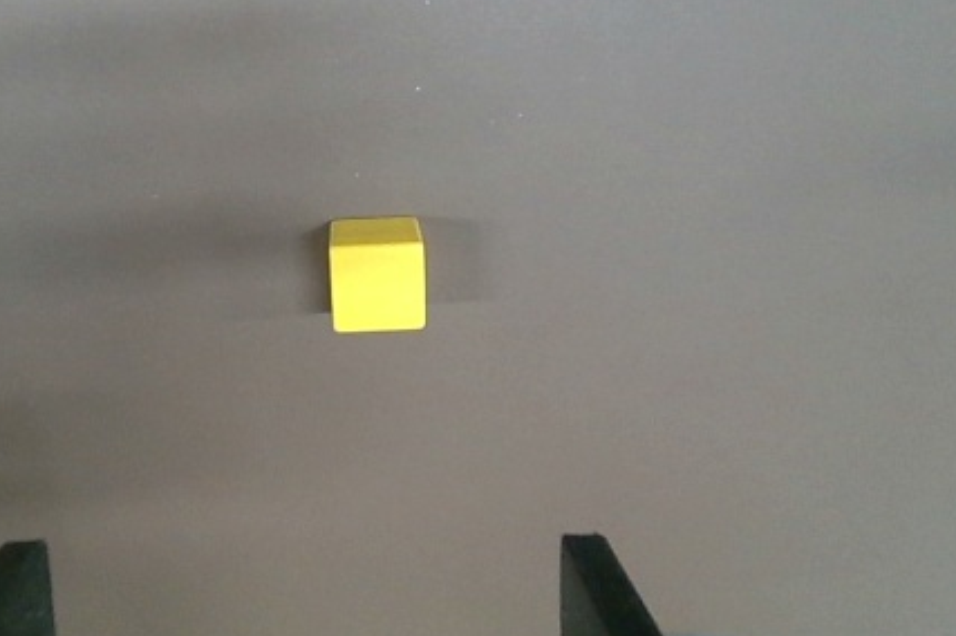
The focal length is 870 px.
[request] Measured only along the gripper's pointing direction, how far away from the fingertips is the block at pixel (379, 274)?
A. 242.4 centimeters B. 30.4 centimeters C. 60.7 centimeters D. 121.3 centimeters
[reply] B
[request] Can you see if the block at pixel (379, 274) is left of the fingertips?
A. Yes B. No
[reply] B
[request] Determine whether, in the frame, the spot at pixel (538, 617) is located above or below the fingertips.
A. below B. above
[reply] A
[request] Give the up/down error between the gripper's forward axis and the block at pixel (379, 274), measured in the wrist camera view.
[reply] 0.4 centimeters up
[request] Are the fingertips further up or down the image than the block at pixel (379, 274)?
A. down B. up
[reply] A
